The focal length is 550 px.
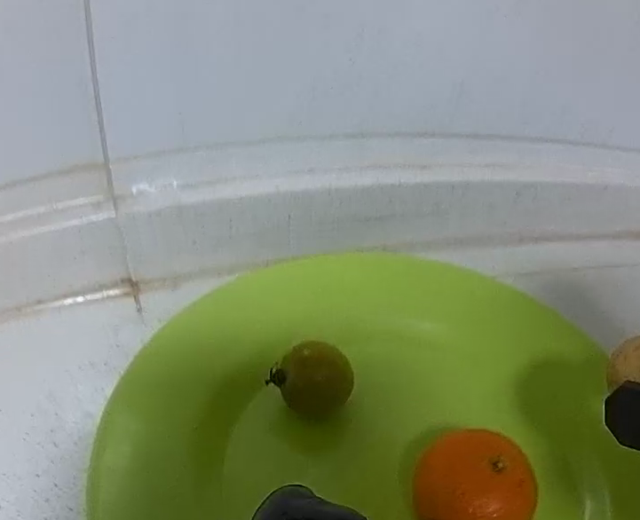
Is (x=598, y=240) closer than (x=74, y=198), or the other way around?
(x=74, y=198)

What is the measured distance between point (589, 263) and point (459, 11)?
17.1cm

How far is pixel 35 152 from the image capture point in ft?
0.700

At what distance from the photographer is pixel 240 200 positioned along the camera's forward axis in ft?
0.817

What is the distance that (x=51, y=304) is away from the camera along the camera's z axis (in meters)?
0.241

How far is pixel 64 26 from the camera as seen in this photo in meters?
0.187

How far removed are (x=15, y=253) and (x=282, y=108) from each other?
13.7cm

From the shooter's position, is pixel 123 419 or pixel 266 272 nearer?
pixel 123 419

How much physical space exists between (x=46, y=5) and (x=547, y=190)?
268 mm

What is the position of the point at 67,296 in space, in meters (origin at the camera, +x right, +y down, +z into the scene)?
(-0.121, 0.013, 0.244)

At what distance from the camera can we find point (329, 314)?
22.8 cm

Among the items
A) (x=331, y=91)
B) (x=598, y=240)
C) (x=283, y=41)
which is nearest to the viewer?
(x=283, y=41)

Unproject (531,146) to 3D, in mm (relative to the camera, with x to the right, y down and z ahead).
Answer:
(118, -70, 293)

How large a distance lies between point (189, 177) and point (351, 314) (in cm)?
9.7

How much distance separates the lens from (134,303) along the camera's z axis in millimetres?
248

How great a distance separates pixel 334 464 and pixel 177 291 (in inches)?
4.70

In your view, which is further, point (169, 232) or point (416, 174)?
point (416, 174)

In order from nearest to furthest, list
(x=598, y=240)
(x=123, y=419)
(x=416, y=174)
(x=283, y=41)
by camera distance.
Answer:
(x=123, y=419), (x=283, y=41), (x=416, y=174), (x=598, y=240)

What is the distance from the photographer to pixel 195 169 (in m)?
0.246

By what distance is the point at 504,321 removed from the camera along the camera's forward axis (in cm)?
23.1

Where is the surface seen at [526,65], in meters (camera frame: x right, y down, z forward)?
(0.105, -0.107, 0.260)

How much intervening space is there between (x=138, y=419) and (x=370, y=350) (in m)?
0.098

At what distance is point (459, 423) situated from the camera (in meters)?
0.197
